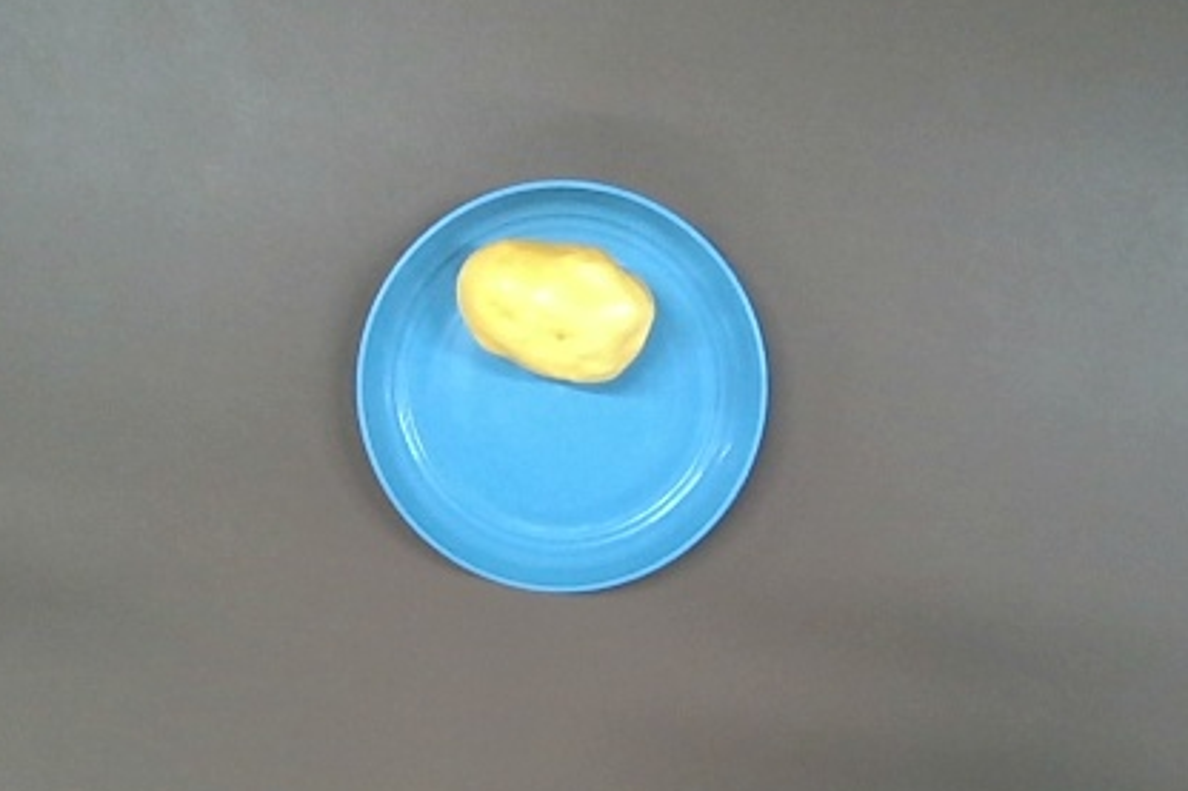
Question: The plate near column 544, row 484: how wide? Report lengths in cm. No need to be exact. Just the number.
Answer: 20

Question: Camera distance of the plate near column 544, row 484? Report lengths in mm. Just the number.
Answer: 554

